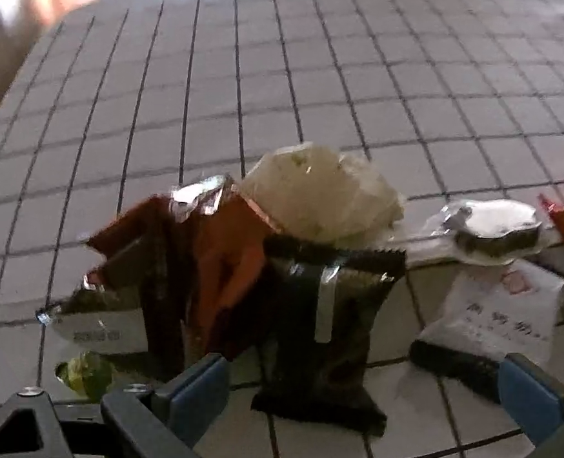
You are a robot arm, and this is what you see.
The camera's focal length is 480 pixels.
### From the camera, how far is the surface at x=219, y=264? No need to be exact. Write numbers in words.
eight inches

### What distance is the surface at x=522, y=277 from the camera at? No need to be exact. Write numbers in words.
eight inches

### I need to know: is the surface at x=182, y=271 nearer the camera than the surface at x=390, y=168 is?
yep

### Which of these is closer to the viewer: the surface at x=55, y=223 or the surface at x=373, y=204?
the surface at x=373, y=204

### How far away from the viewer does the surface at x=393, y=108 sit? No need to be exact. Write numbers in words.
thirteen inches

